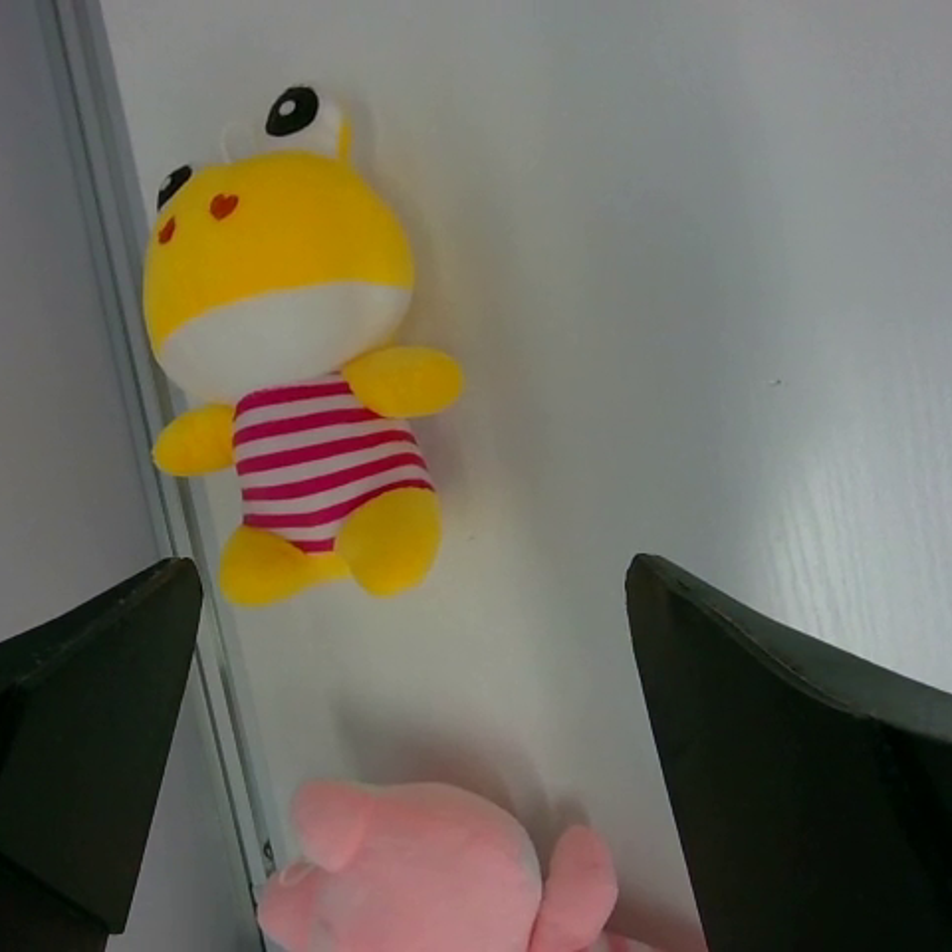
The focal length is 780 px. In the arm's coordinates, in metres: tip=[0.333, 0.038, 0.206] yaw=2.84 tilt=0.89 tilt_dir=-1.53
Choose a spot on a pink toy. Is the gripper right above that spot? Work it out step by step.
Pink toy: pixel (415, 867)
Where the gripper would land: (591, 501)
Offset right in the picture ≈ -0.052 m
Offset up in the picture ≈ -0.135 m
Picture right, in the arm's axes = (cos(yaw), sin(yaw)) = (cos(2.84), sin(2.84)) = (-0.955, 0.297)
Picture up, in the arm's axes = (-sin(yaw), cos(yaw)) = (-0.297, -0.955)
Move = offset right * picture right + offset up * picture up = -0.052 * (-0.955, 0.297) + (-0.135) * (-0.297, -0.955) = (0.090, 0.113) m
Goal = tip + move = (0.333, 0.038) + (0.090, 0.113) = (0.423, 0.151) m
Length of the move = sqrt(0.090^2 + 0.113^2) = 0.144 m
Lined up (within 0.02 m)? 0.144 >= 0.02, so no
